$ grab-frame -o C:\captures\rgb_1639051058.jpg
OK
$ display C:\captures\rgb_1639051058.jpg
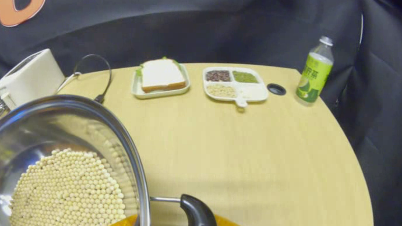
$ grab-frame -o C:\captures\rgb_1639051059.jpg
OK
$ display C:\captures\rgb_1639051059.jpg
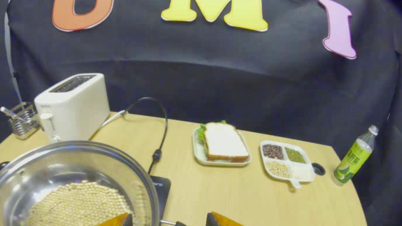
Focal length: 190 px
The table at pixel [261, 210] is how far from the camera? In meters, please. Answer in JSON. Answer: {"result_m": 0.336}
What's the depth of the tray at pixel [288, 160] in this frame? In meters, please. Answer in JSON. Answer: {"result_m": 0.480}
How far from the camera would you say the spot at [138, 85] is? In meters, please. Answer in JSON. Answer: {"result_m": 0.659}
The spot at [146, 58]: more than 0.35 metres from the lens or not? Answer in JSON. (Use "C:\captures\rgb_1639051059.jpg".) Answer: {"result": true}
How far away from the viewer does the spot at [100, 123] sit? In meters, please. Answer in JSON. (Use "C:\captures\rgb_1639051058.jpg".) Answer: {"result_m": 0.161}
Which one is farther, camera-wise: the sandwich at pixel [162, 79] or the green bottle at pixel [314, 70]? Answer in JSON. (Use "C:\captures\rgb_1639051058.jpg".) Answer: {"result": "sandwich"}
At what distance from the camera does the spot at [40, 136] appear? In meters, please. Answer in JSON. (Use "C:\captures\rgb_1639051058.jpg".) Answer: {"result_m": 0.182}
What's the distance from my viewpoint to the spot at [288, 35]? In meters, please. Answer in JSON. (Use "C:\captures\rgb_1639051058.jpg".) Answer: {"result_m": 0.652}
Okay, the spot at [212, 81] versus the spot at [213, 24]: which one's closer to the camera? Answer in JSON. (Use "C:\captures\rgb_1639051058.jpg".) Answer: {"result": "spot at [212, 81]"}
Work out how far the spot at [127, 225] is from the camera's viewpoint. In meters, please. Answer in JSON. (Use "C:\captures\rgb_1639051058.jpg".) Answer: {"result_m": 0.098}
